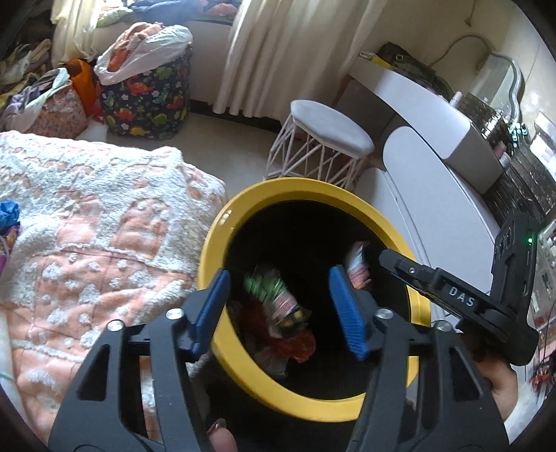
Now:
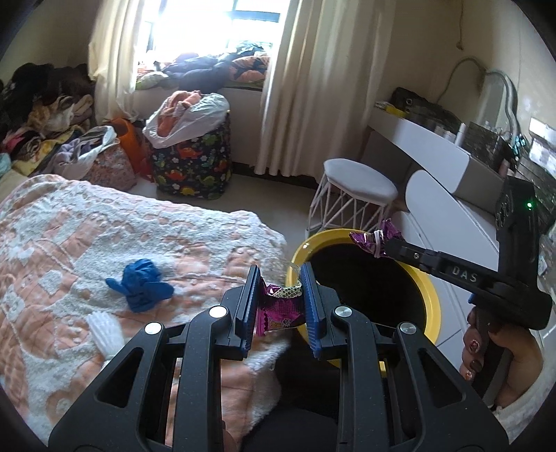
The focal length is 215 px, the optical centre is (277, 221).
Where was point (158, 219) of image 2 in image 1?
[57, 165]
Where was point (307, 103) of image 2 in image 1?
[281, 40]
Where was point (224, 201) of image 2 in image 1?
[176, 141]
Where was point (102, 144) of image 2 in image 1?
[52, 88]
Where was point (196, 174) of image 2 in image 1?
[147, 112]
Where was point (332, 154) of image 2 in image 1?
[302, 96]
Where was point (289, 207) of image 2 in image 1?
[247, 151]
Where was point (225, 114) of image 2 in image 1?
[186, 46]
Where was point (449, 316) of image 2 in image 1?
hidden
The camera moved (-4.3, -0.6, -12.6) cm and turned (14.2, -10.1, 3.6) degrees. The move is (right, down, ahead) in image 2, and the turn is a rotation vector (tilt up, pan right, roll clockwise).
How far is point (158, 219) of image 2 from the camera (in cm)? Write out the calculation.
Match in image 1: (57, 165)
Lens distortion: too large to triangulate
Estimated depth ≈ 34.2 cm
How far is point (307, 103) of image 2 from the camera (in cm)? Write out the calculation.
Match in image 1: (281, 40)
Lens distortion: too large to triangulate
Estimated depth ≈ 111.9 cm
